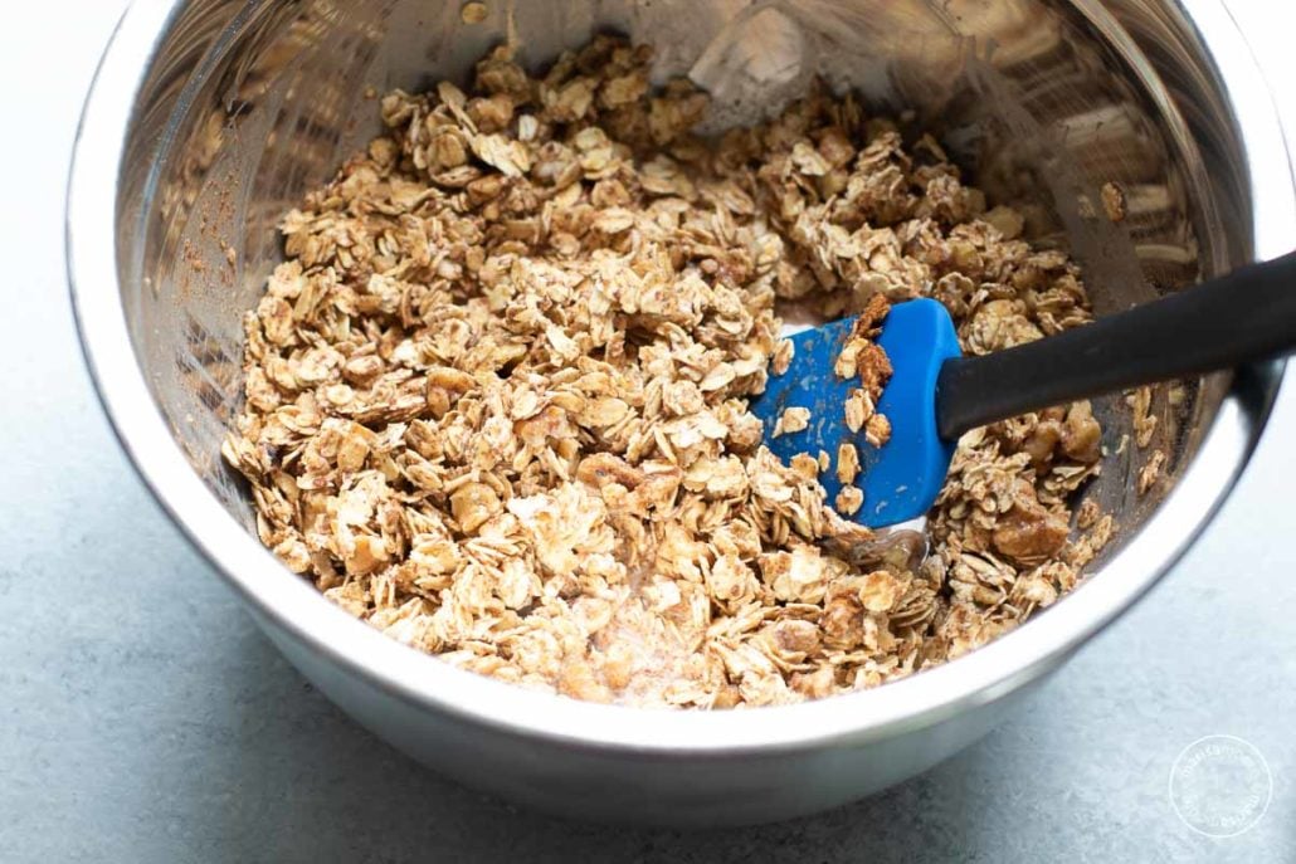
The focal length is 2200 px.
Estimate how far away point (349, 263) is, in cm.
58.6
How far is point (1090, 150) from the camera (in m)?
0.573
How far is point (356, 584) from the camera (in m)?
0.552
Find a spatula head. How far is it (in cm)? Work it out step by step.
Pixel: (902, 403)
Edge pixels: (853, 320), (878, 525)
Size in pixels = sqrt((878 - 853)**2 + (525 - 320)**2) = 207 px
True size ~ 5.2 cm
Distance from the camera = focal length * true size / size in pixels = 2200 * 5.2 / 207 = 55.3 cm
